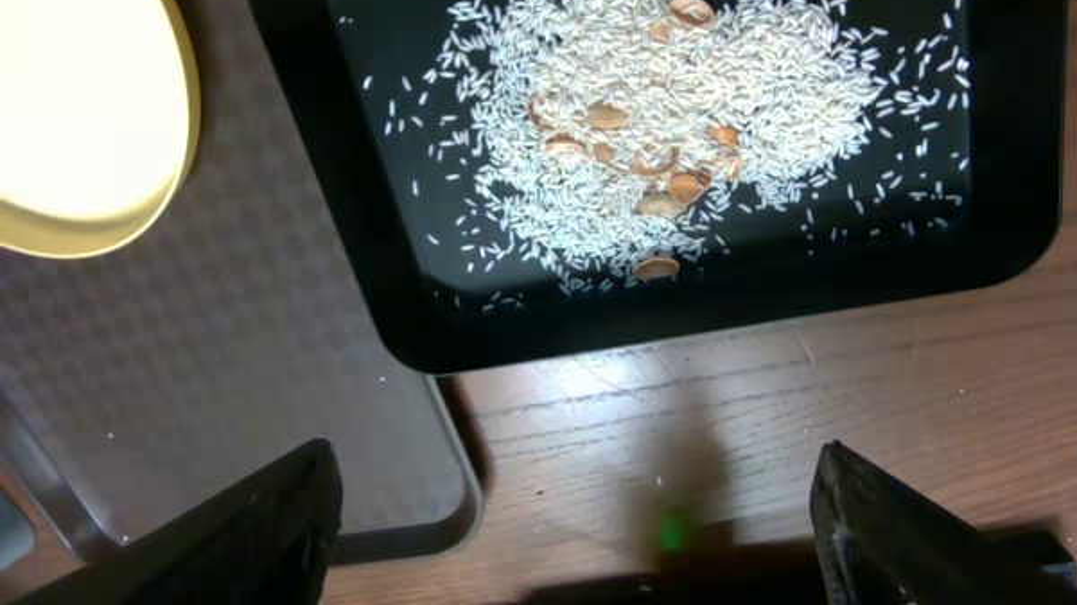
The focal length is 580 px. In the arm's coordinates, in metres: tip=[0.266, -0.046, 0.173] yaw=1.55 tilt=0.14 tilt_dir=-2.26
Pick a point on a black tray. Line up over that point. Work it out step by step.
Black tray: pixel (772, 282)
Where the gripper would land: (615, 222)
Gap right in the picture ≈ 0.071 m
Gap up in the picture ≈ -0.024 m
Picture right, in the arm's axes = (cos(yaw), sin(yaw)) = (cos(1.55), sin(1.55)) = (0.021, 1.000)
Picture up, in the arm's axes = (-sin(yaw), cos(yaw)) = (-1.000, 0.021)
Move = gap right · picture right + gap up · picture up = 0.071 · (0.021, 1.000) + (-0.024) · (-1.000, 0.021) = (0.025, 0.070) m
New position = tip + move = (0.266, -0.046) + (0.025, 0.070) = (0.291, 0.024) m
Length of the move = √(0.025² + 0.070²) = 0.074 m
Lined up before the move (within 0.02 m)? 0.074 ≥ 0.02, so no
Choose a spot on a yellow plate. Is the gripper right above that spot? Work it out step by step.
Yellow plate: pixel (97, 60)
Where the gripper would land: (615, 222)
Gap right in the picture ≈ -0.247 m
Gap up in the picture ≈ 0.070 m
Picture right, in the arm's axes = (cos(yaw), sin(yaw)) = (cos(1.55), sin(1.55)) = (0.021, 1.000)
Picture up, in the arm's axes = (-sin(yaw), cos(yaw)) = (-1.000, 0.021)
Move = gap right · picture right + gap up · picture up = -0.247 · (0.021, 1.000) + 0.070 · (-1.000, 0.021) = (-0.075, -0.246) m
New position = tip + move = (0.266, -0.046) + (-0.075, -0.246) = (0.191, -0.292) m
Length of the move = √((-0.075)² + (-0.246)²) = 0.257 m
Lined up (within 0.02 m)? 0.257 ≥ 0.02, so no
